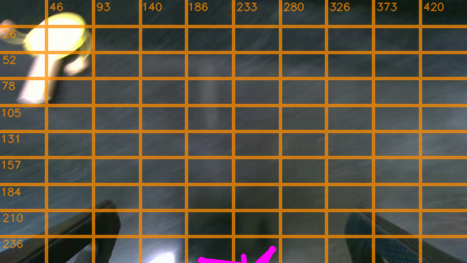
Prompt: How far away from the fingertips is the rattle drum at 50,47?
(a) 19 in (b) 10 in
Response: (b)

